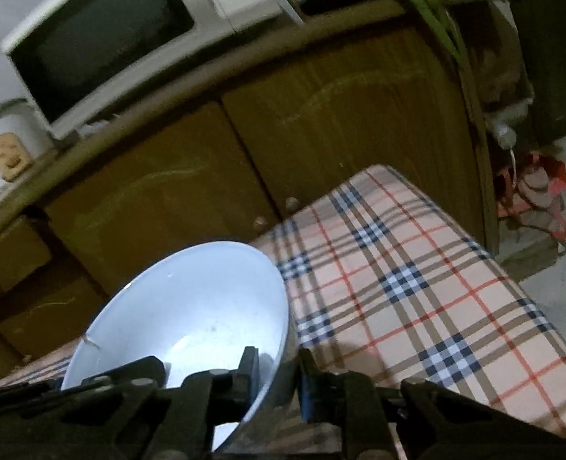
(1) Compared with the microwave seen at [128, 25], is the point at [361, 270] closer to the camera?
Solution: yep
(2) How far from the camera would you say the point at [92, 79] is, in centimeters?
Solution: 51.0 centimeters
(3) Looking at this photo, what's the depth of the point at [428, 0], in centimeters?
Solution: 39.6 centimeters
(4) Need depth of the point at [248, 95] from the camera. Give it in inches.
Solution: 19.2 inches
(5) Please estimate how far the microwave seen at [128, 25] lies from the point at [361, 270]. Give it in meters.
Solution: 0.523 meters
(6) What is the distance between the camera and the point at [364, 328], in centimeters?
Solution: 30.6 centimeters
